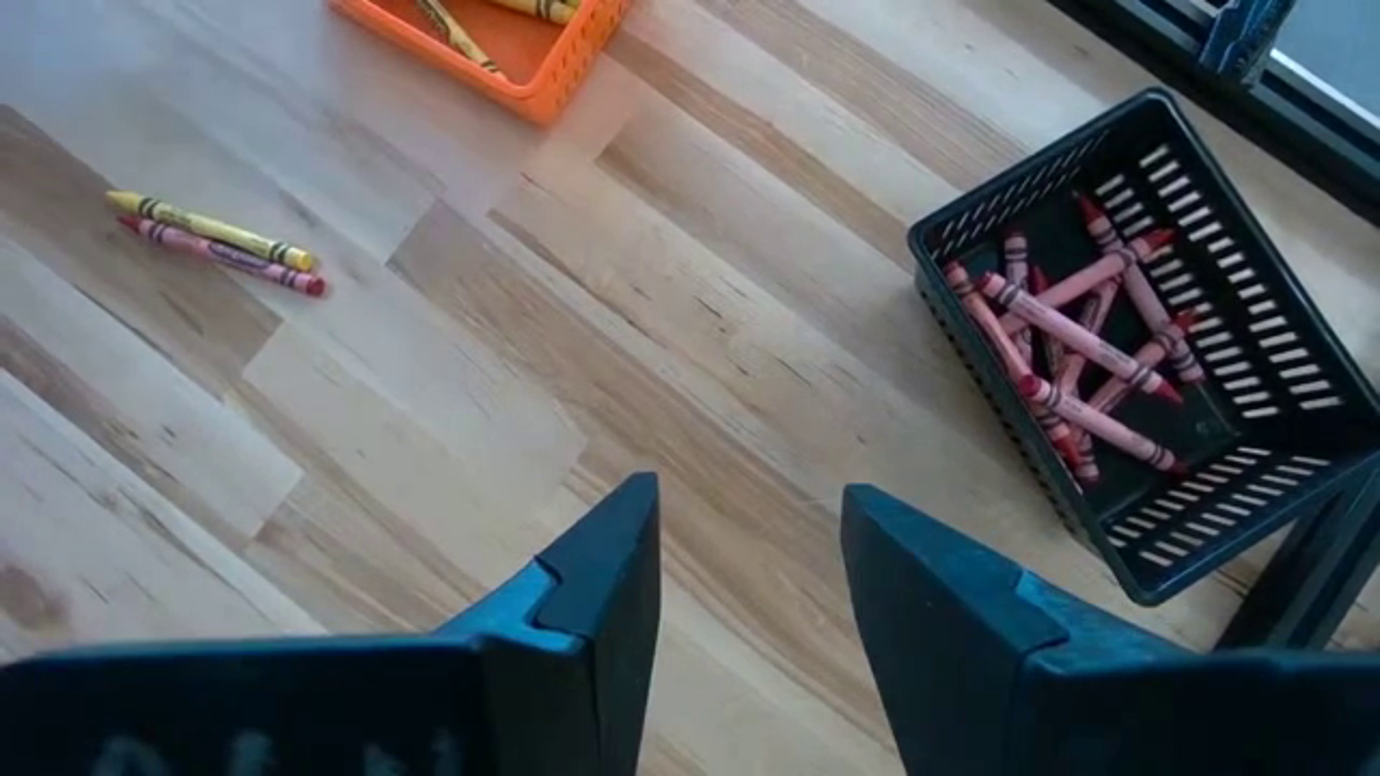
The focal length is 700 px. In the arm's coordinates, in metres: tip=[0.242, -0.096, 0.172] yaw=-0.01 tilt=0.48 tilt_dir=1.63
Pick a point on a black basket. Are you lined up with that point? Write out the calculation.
Black basket: at (1273, 427)
Going straight down, the gripper lands at: (744, 487)
Error right in the image ≈ 0.211 m
Error up in the image ≈ 0.024 m
Image right, in the arm's axes = (cos(yaw), sin(yaw)) = (cos(-0.01), sin(-0.01)) = (1.000, -0.010)
Image up, in the arm's axes = (-sin(yaw), cos(yaw)) = (0.010, 1.000)
Move = error right × image right + error up × image up = 0.211 × (1.000, -0.010) + 0.024 × (0.010, 1.000) = (0.211, 0.022) m
New position = tip + move = (0.242, -0.096) + (0.211, 0.022) = (0.453, -0.074) m
Distance to move = √(0.211² + 0.022²) = 0.212 m
Lined up (within 0.02 m)? 0.212 ≥ 0.02, so no
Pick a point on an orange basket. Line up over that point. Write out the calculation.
Orange basket: at (505, 33)
Going straight down, the gripper lands at: (744, 487)
Error right in the image ≈ -0.105 m
Error up in the image ≈ 0.200 m
Image right, in the arm's axes = (cos(yaw), sin(yaw)) = (cos(-0.01), sin(-0.01)) = (1.000, -0.010)
Image up, in the arm's axes = (-sin(yaw), cos(yaw)) = (0.010, 1.000)
Move = error right × image right + error up × image up = -0.105 × (1.000, -0.010) + 0.200 × (0.010, 1.000) = (-0.103, 0.201) m
New position = tip + move = (0.242, -0.096) + (-0.103, 0.201) = (0.139, 0.105) m
Distance to move = √((-0.103)² + 0.201²) = 0.226 m
Lined up before moving (within 0.02 m)? 0.226 ≥ 0.02, so no
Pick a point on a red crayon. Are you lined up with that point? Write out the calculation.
Red crayon: at (1105, 354)
Going straight down, the gripper lands at: (744, 487)
Error right in the image ≈ 0.140 m
Error up in the image ≈ 0.051 m
Image right, in the arm's axes = (cos(yaw), sin(yaw)) = (cos(-0.01), sin(-0.01)) = (1.000, -0.010)
Image up, in the arm's axes = (-sin(yaw), cos(yaw)) = (0.010, 1.000)
Move = error right × image right + error up × image up = 0.140 × (1.000, -0.010) + 0.051 × (0.010, 1.000) = (0.141, 0.050) m
New position = tip + move = (0.242, -0.096) + (0.141, 0.050) = (0.383, -0.046) m
Distance to move = √(0.141² + 0.050²) = 0.150 m
Lined up (within 0.02 m)? 0.150 ≥ 0.02, so no
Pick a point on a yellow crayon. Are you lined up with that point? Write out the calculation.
Yellow crayon: at (285, 255)
Going straight down, the gripper lands at: (744, 487)
Error right in the image ≈ -0.195 m
Error up in the image ≈ 0.098 m
Image right, in the arm's axes = (cos(yaw), sin(yaw)) = (cos(-0.01), sin(-0.01)) = (1.000, -0.010)
Image up, in the arm's axes = (-sin(yaw), cos(yaw)) = (0.010, 1.000)
Move = error right × image right + error up × image up = -0.195 × (1.000, -0.010) + 0.098 × (0.010, 1.000) = (-0.194, 0.100) m
New position = tip + move = (0.242, -0.096) + (-0.194, 0.100) = (0.048, 0.004) m
Distance to move = √((-0.194)² + 0.100²) = 0.218 m
Lined up (within 0.02 m)? 0.218 ≥ 0.02, so no
